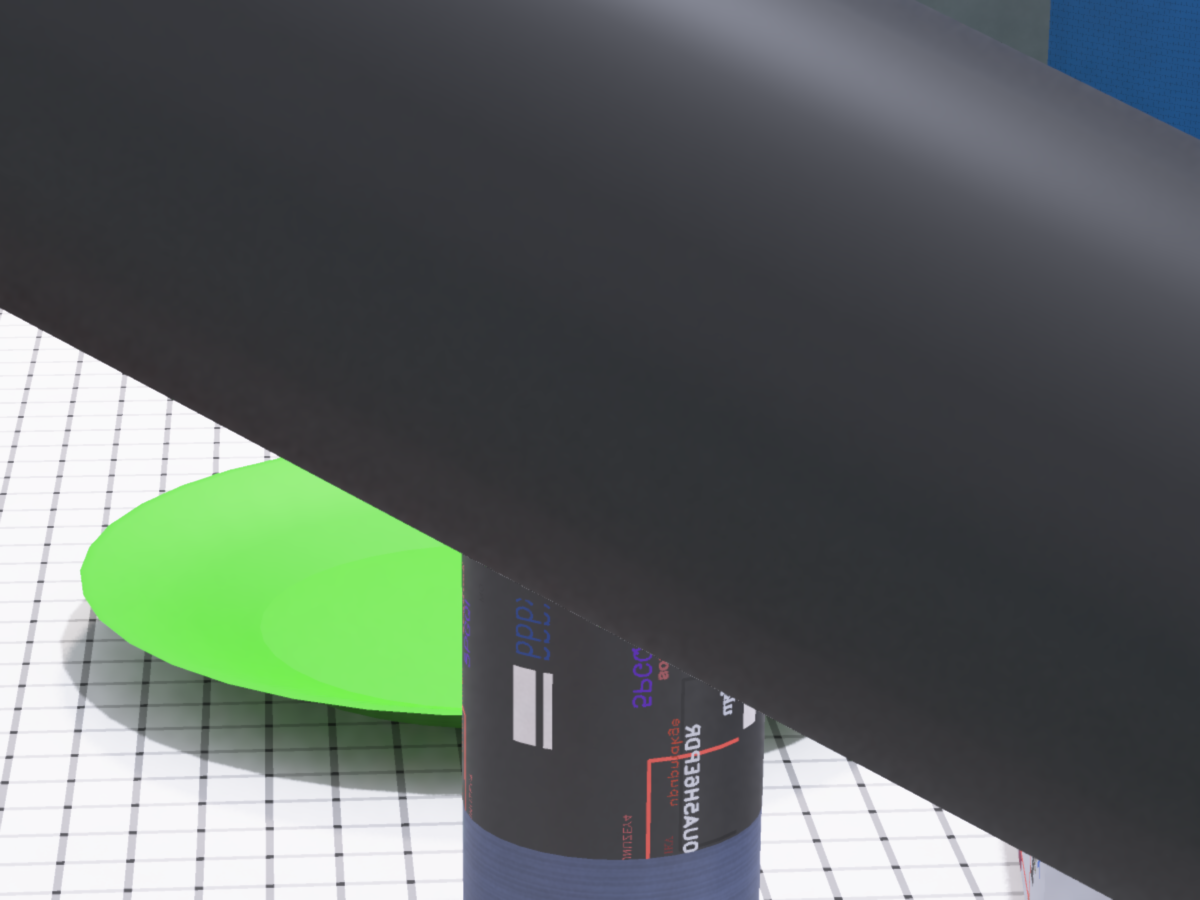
Q: Let me know the depth of the spot at (352,403).
[A] 0.11 metres
[B] 0.06 metres
[C] 0.19 metres
[D] 0.33 metres
A: D
Q: Say whether the spot at (328,270) is located less than 0.73 metres from the camera that shot this.
[A] Yes
[B] No
A: A
Q: what is distance of the spot at (759,39) to the camera
[A] 1.08 metres
[B] 0.33 metres
[C] 0.73 metres
[D] 0.49 metres
A: B
